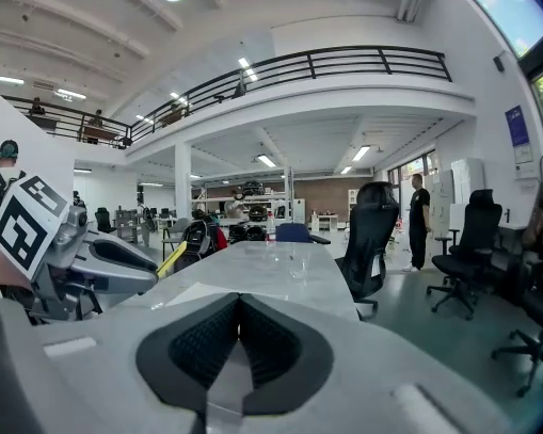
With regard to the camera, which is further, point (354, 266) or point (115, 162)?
point (115, 162)

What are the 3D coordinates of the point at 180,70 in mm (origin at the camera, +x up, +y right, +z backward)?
(4354, -2450, -3266)

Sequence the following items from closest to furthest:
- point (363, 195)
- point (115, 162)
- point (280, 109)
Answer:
1. point (363, 195)
2. point (280, 109)
3. point (115, 162)

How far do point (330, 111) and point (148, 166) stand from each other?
5.139 m

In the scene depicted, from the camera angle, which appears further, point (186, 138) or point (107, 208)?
point (107, 208)

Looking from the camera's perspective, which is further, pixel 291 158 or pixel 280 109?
pixel 291 158

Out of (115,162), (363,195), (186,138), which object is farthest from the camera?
(115,162)

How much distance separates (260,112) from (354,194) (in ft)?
12.366

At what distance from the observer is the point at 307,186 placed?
512.4cm

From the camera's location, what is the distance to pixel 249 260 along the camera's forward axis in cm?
82.9

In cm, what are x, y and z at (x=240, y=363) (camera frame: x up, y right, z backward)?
(-26.8, -4.5, -23.2)

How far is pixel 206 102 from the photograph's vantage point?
2848 millimetres

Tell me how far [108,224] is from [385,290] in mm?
6977

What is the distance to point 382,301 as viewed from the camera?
154.7 centimetres

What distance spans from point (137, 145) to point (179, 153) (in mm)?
1701

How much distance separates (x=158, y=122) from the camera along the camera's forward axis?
123.17 inches

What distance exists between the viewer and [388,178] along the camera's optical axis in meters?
4.548

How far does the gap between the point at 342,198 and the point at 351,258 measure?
4131mm

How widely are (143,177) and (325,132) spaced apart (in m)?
5.571

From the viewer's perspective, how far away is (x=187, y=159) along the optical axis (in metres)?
2.858

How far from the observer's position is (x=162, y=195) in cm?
492.5

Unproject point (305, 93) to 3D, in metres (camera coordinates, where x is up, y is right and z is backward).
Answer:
(1.781, 0.556, -2.034)

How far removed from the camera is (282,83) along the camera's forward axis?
233.3 cm
